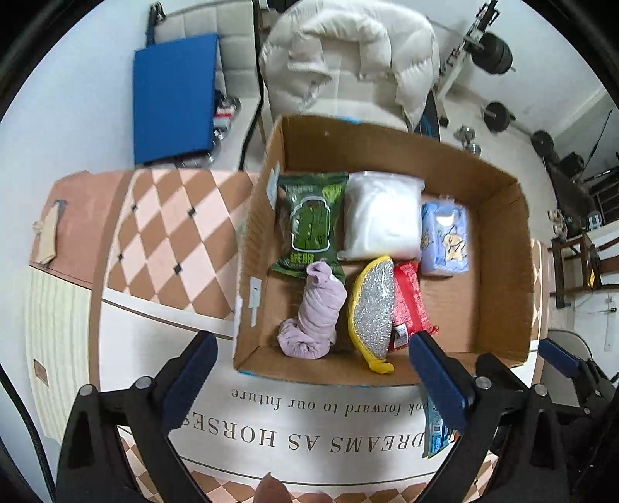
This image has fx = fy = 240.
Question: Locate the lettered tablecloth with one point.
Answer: (294, 426)

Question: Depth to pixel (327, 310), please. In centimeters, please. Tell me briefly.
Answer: 22.1 centimeters or so.

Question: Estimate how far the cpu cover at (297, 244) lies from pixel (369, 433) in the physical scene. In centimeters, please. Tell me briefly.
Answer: I can't find the cpu cover in this picture.

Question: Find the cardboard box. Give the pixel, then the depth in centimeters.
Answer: (503, 271), 25.2 centimeters

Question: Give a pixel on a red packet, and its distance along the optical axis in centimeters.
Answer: (410, 306), 25.1 centimeters

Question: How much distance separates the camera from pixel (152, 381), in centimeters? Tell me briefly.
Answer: Pixel (152, 381) sits about 6.3 centimeters away.

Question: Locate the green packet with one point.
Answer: (312, 224)

